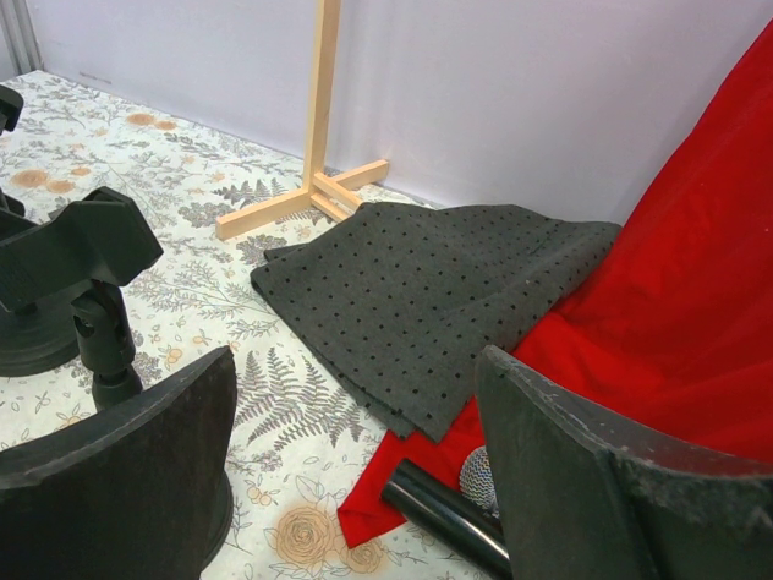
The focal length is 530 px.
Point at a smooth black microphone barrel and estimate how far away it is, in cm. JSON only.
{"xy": [440, 512], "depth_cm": 35.2}
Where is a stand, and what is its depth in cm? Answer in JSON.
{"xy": [324, 187], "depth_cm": 63.7}
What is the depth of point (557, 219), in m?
0.667
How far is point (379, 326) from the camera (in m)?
0.502
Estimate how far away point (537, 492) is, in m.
0.098
